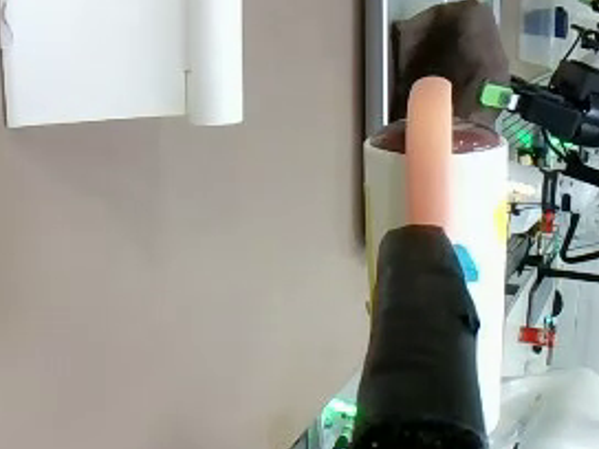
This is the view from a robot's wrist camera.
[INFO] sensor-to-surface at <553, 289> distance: 289 centimeters
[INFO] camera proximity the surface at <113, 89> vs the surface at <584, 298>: the surface at <113, 89>
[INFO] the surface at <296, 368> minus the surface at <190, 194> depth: 17 centimeters
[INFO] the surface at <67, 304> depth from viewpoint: 41 centimeters
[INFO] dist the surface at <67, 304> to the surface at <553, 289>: 271 centimeters
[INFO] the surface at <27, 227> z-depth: 38 centimeters
